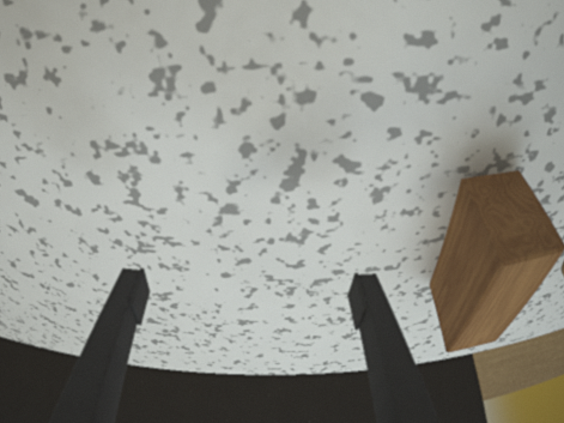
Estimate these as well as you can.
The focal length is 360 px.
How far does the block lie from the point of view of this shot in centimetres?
about 11.4 cm
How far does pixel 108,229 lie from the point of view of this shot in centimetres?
about 17.8 cm
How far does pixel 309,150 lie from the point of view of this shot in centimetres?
about 13.9 cm
